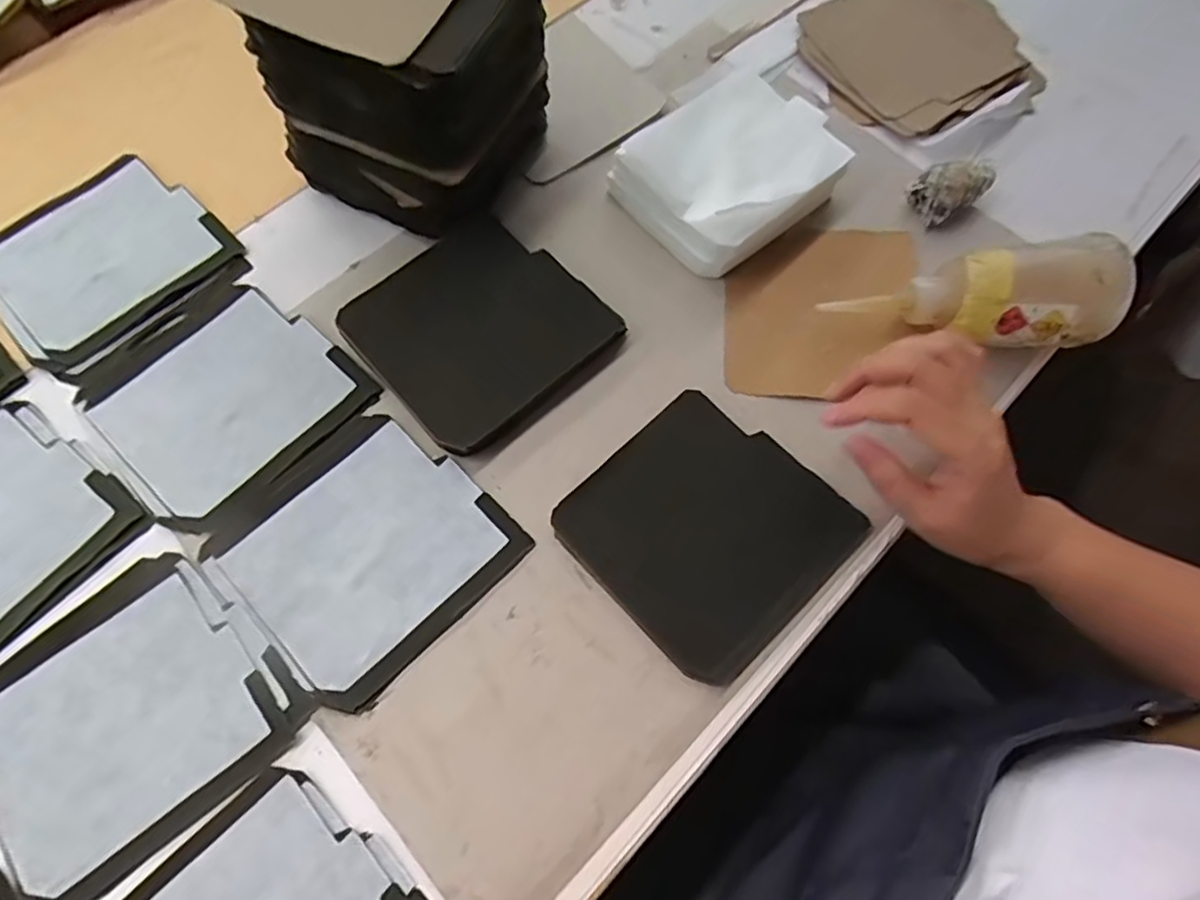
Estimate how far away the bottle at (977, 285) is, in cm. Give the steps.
Edge pixels: (817, 309), (1134, 261)
Actual span: about 20.3 cm
Span in pixels = sqrt((1134 - 817)^2 + (309 - 261)^2) = 321 px
Focal length: about 650 px
Distance = focal length * actual span / span in pixels = 650 * 20.3 / 321 = 41.1 cm
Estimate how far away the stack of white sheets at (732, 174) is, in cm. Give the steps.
Edge pixels: (645, 230), (814, 105)
Actual span: about 14.3 cm
Span in pixels = sqrt((814 - 645)^2 + (230 - 105)^2) = 210 px
Distance = focal length * actual span / span in pixels = 650 * 14.3 / 210 = 44.3 cm
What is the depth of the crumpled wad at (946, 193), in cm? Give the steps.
Edge pixels: (914, 212), (989, 164)
Actual span: about 6.2 cm
Span in pixels = sqrt((989 - 914)^2 + (212 - 164)^2) = 89 px
Distance = focal length * actual span / span in pixels = 650 * 6.2 / 89 = 45.3 cm
